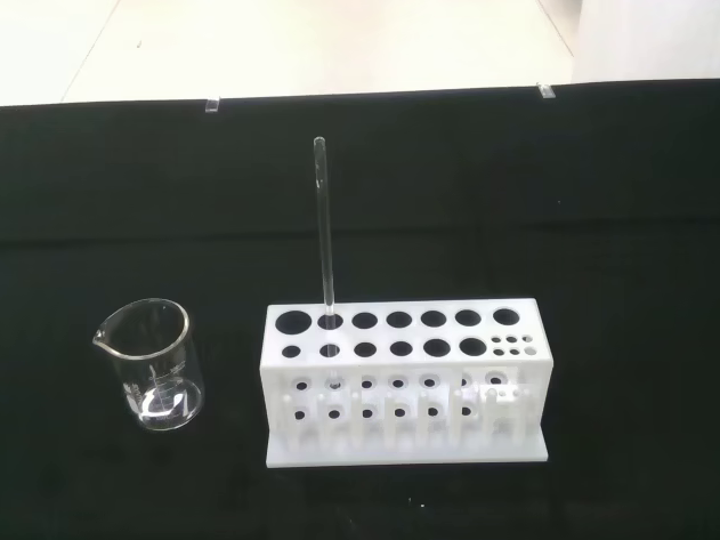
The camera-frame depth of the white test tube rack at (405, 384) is 557 millimetres.
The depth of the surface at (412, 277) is 746 millimetres.
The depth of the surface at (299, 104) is 1039 millimetres.
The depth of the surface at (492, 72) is 2285 millimetres.
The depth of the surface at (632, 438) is 590 millimetres.
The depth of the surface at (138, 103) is 1047 millimetres.
